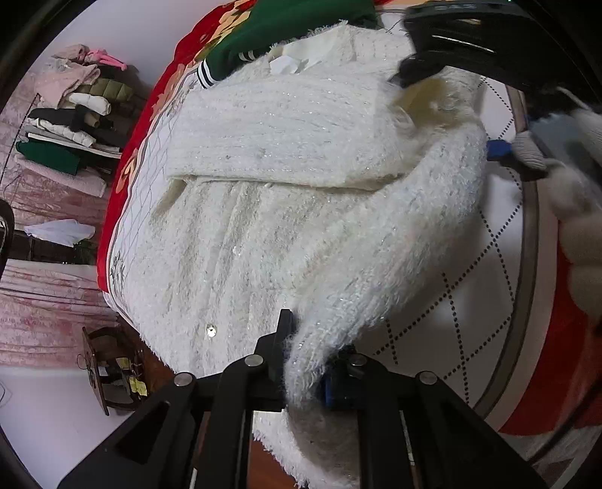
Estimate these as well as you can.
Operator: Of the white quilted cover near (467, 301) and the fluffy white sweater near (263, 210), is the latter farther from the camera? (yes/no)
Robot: yes
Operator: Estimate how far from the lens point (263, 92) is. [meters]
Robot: around 0.242 m
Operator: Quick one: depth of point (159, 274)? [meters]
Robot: around 0.317 m
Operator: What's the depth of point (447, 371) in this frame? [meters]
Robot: around 0.152 m
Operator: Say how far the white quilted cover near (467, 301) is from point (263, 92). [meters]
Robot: around 0.325 m
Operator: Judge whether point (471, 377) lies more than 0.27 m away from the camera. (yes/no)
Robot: no
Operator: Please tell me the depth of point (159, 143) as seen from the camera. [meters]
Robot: around 0.458 m
